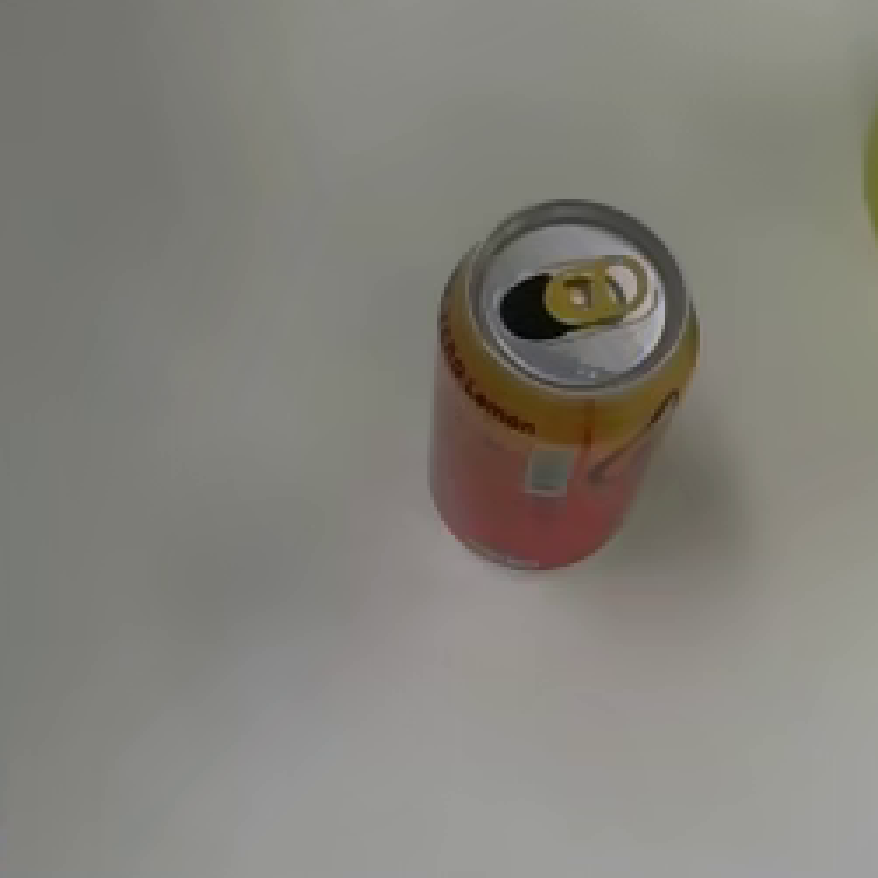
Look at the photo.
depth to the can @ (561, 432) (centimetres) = 33
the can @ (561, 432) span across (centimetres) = 6
